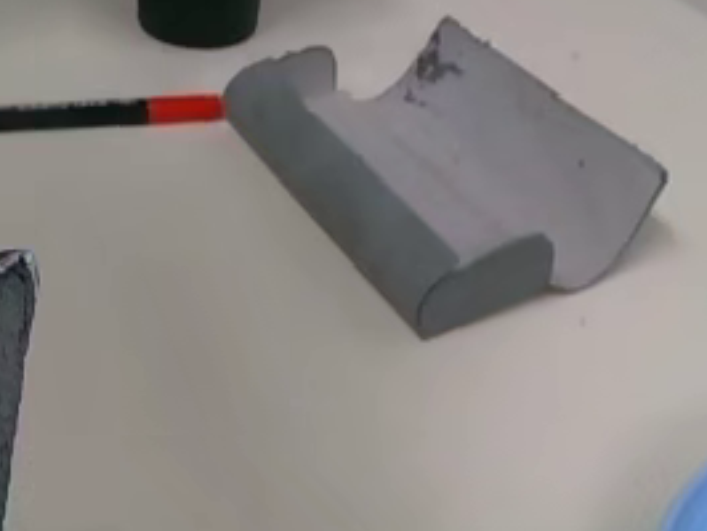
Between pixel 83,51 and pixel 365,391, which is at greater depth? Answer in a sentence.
Pixel 83,51 is deeper.
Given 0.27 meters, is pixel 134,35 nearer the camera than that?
nope
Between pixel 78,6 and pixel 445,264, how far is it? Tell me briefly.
Straight line: 0.280 meters.
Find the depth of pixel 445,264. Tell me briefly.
0.352 meters from the camera.
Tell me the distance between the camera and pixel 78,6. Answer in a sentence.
That's 0.529 meters.
